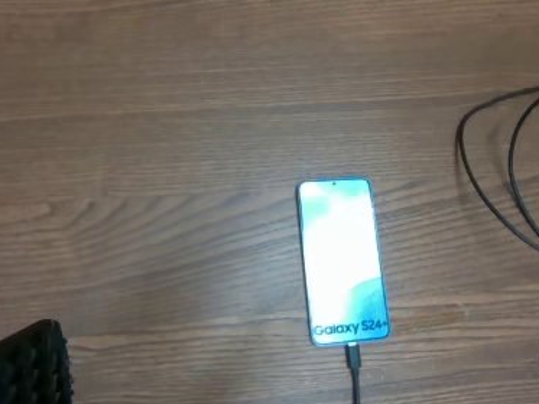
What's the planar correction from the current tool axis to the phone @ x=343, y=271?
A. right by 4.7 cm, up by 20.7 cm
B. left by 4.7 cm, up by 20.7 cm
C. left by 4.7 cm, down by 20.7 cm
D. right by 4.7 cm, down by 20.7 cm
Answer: D
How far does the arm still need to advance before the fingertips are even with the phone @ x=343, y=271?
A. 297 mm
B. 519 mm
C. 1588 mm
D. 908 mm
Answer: A
